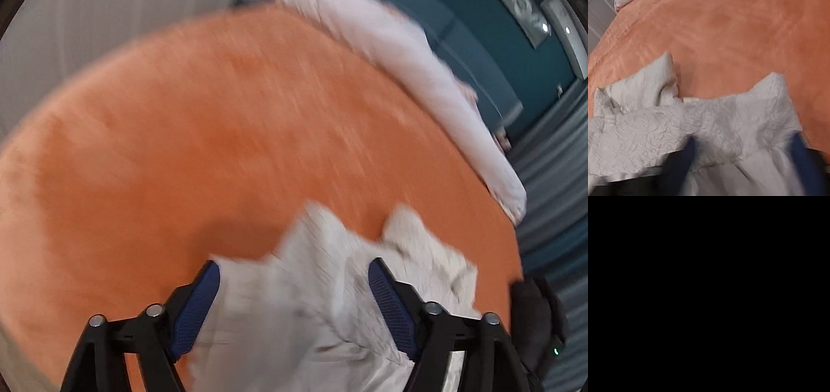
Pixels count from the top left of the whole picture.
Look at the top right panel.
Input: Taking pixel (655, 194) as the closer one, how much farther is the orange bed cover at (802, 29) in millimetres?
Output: Roughly 140 millimetres
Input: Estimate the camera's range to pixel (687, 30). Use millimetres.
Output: Roughly 359 millimetres
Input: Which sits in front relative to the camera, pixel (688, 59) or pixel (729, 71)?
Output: Pixel (729, 71)
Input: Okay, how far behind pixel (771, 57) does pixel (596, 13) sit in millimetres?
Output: Roughly 1163 millimetres
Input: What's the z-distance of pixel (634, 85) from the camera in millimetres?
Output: Roughly 274 millimetres
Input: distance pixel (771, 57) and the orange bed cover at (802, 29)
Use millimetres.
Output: Roughly 64 millimetres
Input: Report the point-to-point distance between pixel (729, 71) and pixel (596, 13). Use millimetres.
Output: Roughly 1792 millimetres
